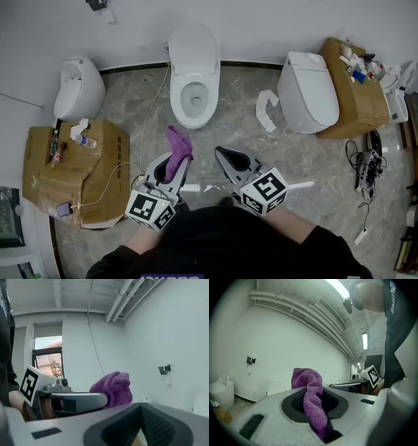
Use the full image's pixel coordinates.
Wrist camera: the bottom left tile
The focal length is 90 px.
Of the spot at pixel [149, 400] and the cloth @ [111, 388], nearest the camera position is the cloth @ [111, 388].
From where the picture was taken, the spot at pixel [122, 311] is about 2.25 m away.
Depth-wise, of the spot at pixel [200, 371] and the spot at pixel [129, 368], the nearer is the spot at pixel [200, 371].
Measured from the camera, the closer of the spot at pixel [159, 357] and the spot at pixel [199, 401] is the spot at pixel [199, 401].
The distance from the camera to the spot at pixel [72, 370] is 1.94 m.
The 3D distance between the cloth @ [111, 388] and the spot at pixel [129, 368] comes to 2.08 m.
The spot at pixel [200, 371] lies at a distance from the spot at pixel [149, 400] of about 1.04 m.
